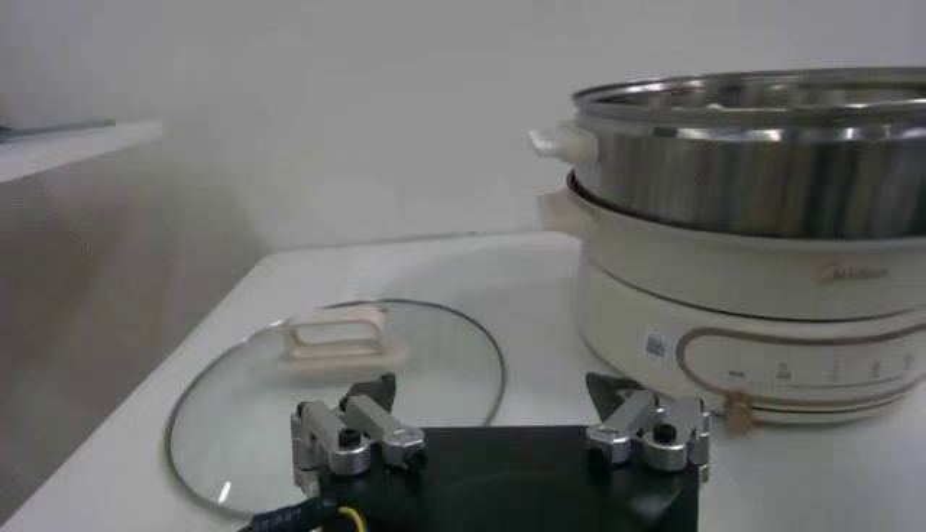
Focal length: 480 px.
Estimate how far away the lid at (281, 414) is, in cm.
40.1
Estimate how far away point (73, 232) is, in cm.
71.6
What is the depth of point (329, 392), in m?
0.41
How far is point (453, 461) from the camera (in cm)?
15.4
